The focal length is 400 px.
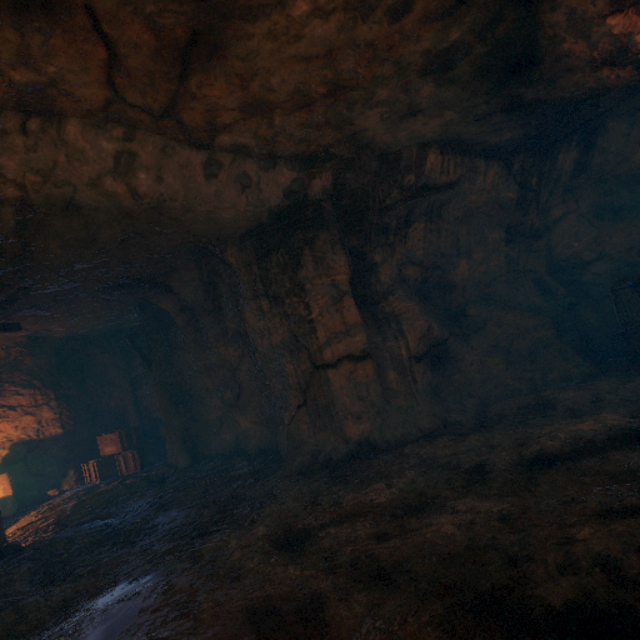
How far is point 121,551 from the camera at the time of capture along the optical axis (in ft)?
18.3

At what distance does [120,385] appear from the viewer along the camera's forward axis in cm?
1372

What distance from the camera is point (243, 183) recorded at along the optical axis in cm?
647

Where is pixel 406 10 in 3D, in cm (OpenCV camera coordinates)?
(97, -338, 441)

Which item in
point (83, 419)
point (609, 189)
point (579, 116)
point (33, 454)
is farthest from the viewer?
point (83, 419)

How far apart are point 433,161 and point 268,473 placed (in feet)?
21.6

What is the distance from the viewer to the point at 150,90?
4.76m

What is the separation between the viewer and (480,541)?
122 inches

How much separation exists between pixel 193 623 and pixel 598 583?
2.82 m

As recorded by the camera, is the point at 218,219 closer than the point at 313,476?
No

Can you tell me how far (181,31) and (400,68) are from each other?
2730 mm

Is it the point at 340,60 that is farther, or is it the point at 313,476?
the point at 313,476

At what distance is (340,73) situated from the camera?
514 centimetres

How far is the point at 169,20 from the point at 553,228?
9572 millimetres

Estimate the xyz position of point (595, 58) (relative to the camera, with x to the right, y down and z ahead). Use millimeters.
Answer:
(3758, -3551, 5314)

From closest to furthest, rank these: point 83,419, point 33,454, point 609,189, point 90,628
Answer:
point 90,628 < point 609,189 < point 33,454 < point 83,419

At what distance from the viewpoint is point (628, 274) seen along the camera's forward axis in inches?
379

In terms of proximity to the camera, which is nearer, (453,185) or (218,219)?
(218,219)

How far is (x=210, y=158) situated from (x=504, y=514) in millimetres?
5845

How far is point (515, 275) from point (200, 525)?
914 centimetres

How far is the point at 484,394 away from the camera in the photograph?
8.03 meters

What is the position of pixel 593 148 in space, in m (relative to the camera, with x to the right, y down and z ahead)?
(6.29, -3.93, 8.93)

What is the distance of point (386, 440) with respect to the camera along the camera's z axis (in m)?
6.68
